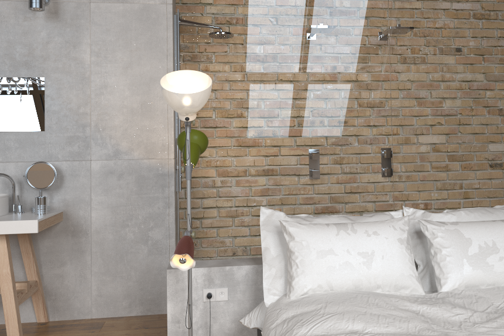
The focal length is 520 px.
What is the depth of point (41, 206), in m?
3.318
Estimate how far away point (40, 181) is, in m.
3.453
